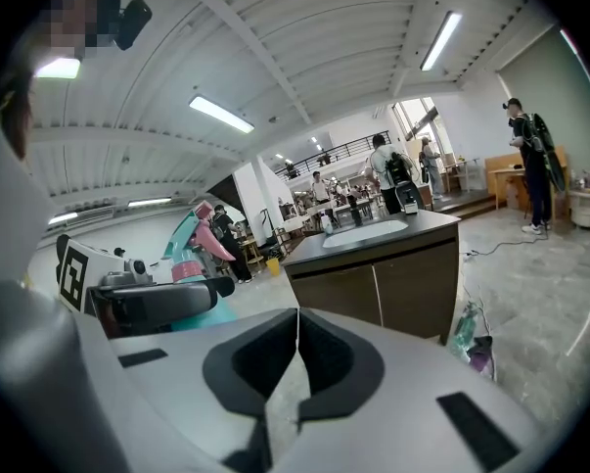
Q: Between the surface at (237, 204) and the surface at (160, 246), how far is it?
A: approx. 9.6ft
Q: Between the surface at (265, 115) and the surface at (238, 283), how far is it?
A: approx. 10.9ft
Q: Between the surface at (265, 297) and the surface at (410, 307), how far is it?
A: approx. 5.8ft
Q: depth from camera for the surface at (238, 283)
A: approx. 9.3ft
